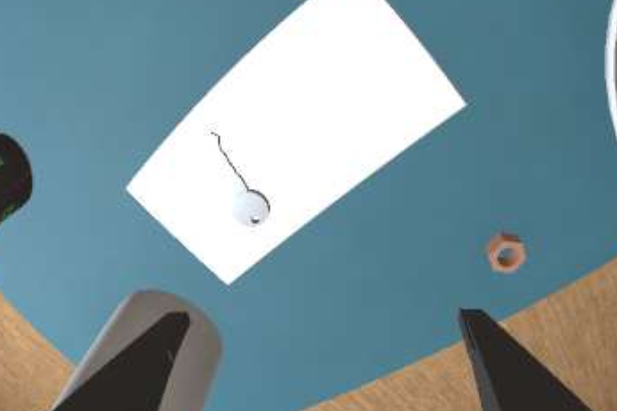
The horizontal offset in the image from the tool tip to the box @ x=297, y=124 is 0.5 inches left.
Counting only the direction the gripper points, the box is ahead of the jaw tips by 2.6 inches.
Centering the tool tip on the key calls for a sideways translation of 1.6 inches left.
